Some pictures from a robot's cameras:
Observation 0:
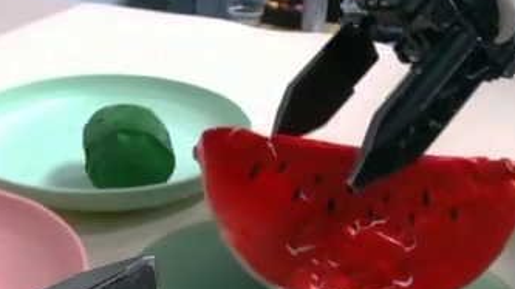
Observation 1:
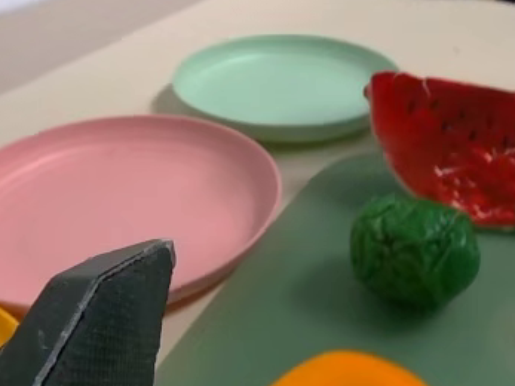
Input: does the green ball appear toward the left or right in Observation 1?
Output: right
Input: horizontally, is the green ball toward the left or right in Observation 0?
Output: left
